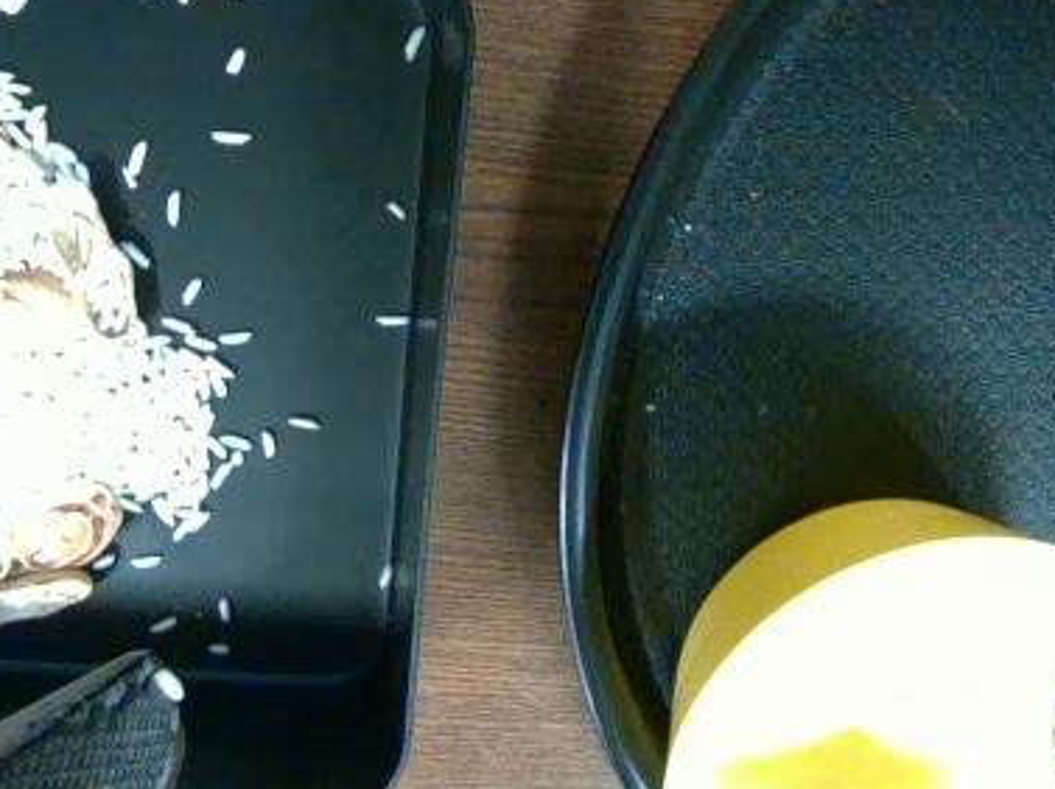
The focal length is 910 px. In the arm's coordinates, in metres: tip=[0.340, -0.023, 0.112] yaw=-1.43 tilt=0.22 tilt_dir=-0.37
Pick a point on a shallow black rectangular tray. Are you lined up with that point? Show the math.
Shallow black rectangular tray: pixel (348, 102)
Spot straight below the gripper: (567, 411)
Offset right in the picture ~ -0.044 m
Offset up in the picture ~ 0.064 m
Picture right, in the arm's axes = (cos(yaw), sin(yaw)) = (cos(-1.43), sin(-1.43)) = (0.140, -0.990)
Picture up, in the arm's axes = (-sin(yaw), cos(yaw)) = (0.990, 0.140)
Move = offset right * picture right + offset up * picture up = -0.044 * (0.140, -0.990) + 0.064 * (0.990, 0.140) = (0.057, 0.053) m
Target = tip + move = (0.340, -0.023) + (0.057, 0.053) = (0.397, 0.030) m
Length of the move = sqrt(0.057**2 + 0.053**2) = 0.078 m
Lined up (within 0.02 m)? 0.078 >= 0.02, so no
